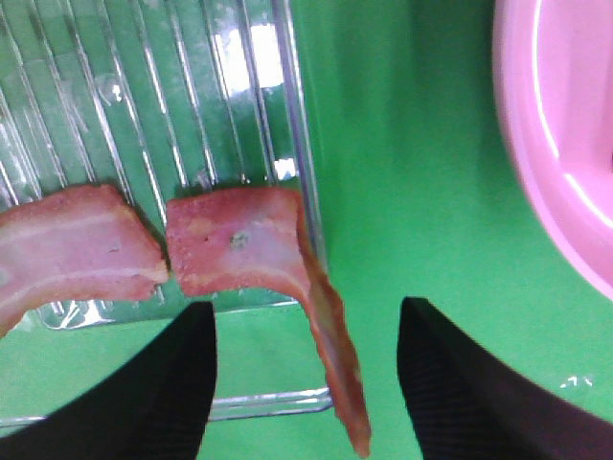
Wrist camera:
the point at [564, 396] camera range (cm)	21.1
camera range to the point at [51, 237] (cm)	17.9
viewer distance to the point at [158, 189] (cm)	17.5
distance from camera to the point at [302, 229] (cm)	17.8
